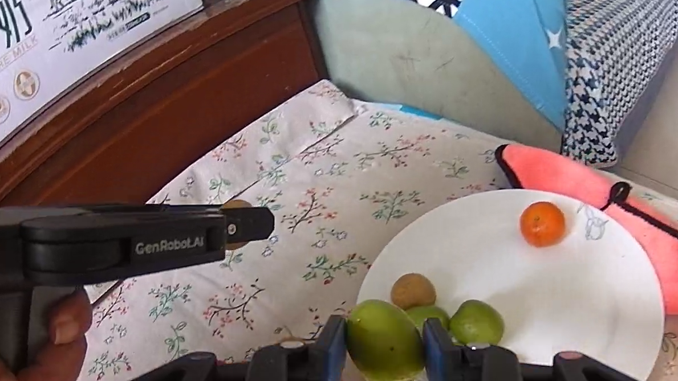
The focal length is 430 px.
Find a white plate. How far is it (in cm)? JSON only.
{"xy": [588, 292], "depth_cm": 25.6}
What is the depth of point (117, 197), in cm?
38.5
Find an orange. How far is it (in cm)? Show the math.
Pixel: (541, 220)
Endpoints: (542, 201), (542, 246)
Span in pixels = 246 - 201 = 45 px
Physical span ≈ 3.1 cm
Depth = focal length · physical span / span in pixels = 430 · 3.1 / 45 = 29.6 cm
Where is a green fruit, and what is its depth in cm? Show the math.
Pixel: (386, 348)
Endpoints: (353, 309), (414, 377)
Span in pixels = √((414 - 353)² + (377 - 309)²) = 91 px
Physical span ≈ 3.0 cm
Depth = focal length · physical span / span in pixels = 430 · 3.0 / 91 = 14.2 cm
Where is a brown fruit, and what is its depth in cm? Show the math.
Pixel: (411, 290)
Endpoints: (390, 294), (433, 287)
Span in pixels = √((433 - 390)² + (294 - 287)²) = 44 px
Physical span ≈ 2.8 cm
Depth = focal length · physical span / span in pixels = 430 · 2.8 / 44 = 27.4 cm
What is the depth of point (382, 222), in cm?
36.3
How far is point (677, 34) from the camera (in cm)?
91.7
